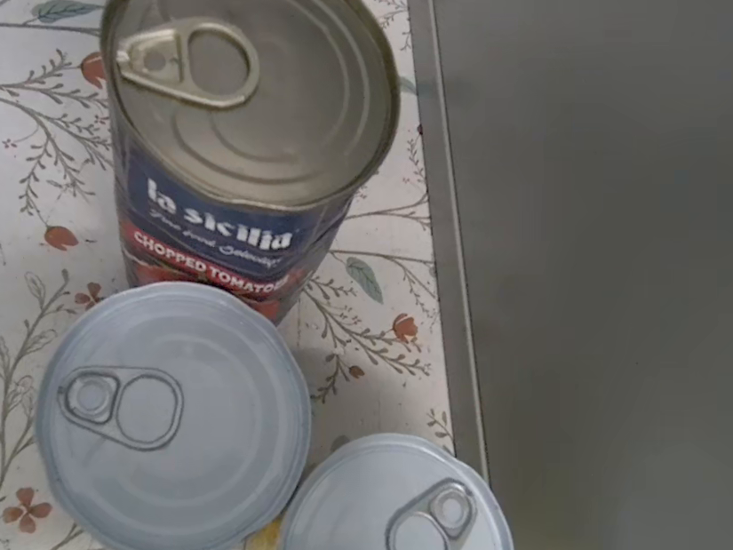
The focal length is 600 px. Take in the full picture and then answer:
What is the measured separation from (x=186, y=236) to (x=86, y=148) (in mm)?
112

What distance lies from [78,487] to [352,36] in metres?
0.133

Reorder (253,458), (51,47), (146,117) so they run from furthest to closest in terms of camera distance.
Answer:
(51,47)
(253,458)
(146,117)

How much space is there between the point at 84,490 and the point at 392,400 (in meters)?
0.134

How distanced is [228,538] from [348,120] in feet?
0.358

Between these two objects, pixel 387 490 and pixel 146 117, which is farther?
pixel 387 490

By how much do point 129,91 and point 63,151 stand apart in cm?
11.9

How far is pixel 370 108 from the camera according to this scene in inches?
6.54

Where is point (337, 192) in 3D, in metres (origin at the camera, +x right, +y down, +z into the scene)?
(-0.008, -0.018, 0.154)

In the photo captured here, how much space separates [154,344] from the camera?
0.166m

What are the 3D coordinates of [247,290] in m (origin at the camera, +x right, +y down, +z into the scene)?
(-0.037, 0.005, 0.183)

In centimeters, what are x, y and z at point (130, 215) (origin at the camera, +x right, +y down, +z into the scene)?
(-6.7, -1.5, 16.8)

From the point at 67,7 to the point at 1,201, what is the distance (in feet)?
0.297

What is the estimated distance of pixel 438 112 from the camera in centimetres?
29.8

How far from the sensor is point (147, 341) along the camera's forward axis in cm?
16.5

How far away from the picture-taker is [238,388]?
0.554 ft

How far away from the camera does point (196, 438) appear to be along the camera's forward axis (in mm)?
160

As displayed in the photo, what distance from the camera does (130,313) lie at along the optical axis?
16.7 cm

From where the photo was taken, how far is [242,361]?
0.172 metres

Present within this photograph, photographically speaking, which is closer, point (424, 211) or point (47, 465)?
point (47, 465)

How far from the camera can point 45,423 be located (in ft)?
0.487

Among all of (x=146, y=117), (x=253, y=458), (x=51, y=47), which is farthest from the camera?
(x=51, y=47)
